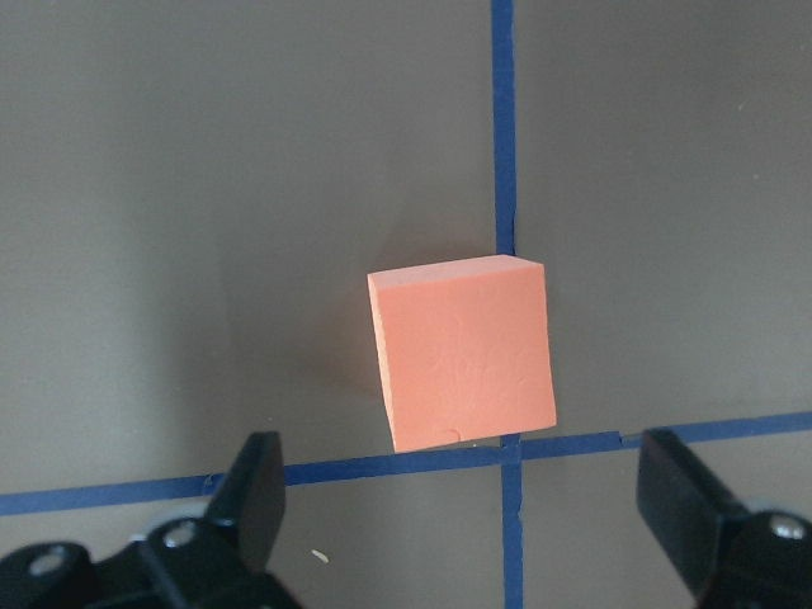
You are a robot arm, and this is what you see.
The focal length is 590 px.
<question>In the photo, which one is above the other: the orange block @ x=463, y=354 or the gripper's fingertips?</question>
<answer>the orange block @ x=463, y=354</answer>
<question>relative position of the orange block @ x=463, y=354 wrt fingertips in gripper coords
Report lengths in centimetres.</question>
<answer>right 0.4 centimetres, up 0.8 centimetres, forward 5.8 centimetres</answer>
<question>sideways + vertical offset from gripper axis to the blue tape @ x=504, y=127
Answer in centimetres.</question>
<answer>right 2.4 centimetres, up 9.2 centimetres</answer>
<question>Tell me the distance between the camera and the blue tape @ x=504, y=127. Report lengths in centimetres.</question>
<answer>26.2 centimetres</answer>
